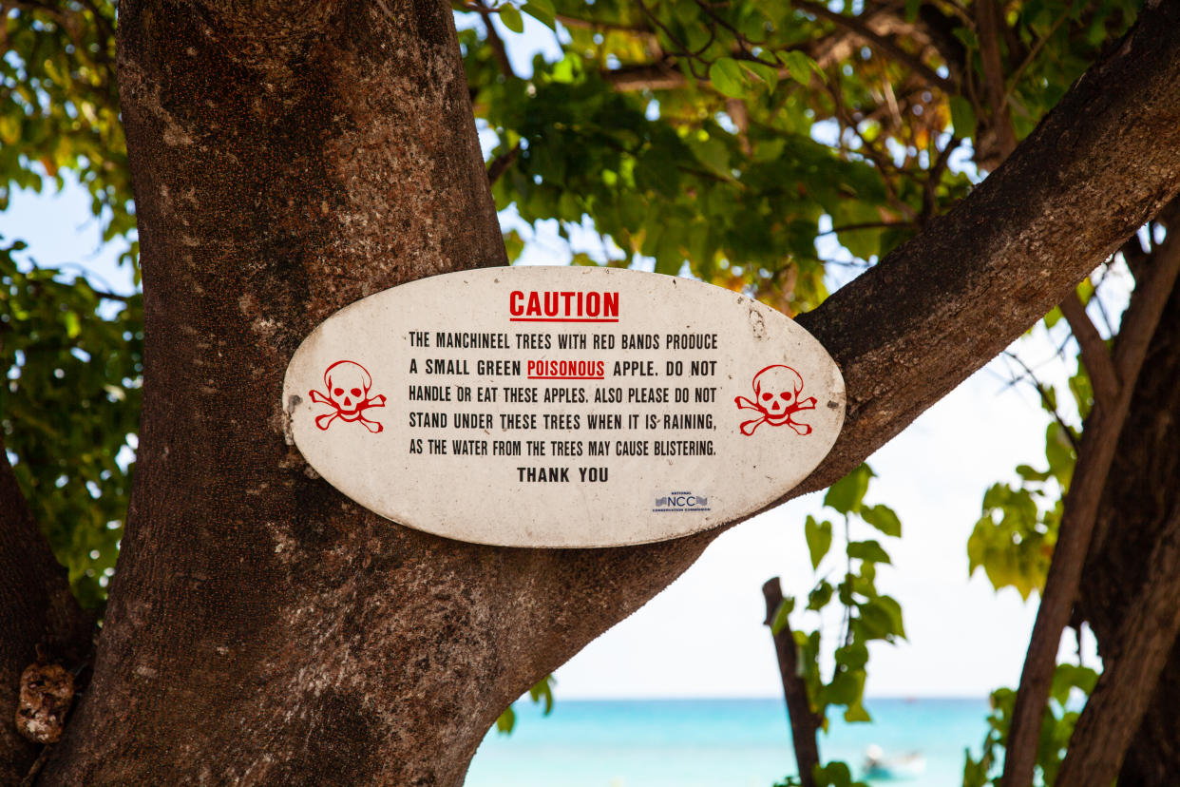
**Question:** Next: overall length of the oval white sign. Give it in mm.
**Answer:** around 460 mm

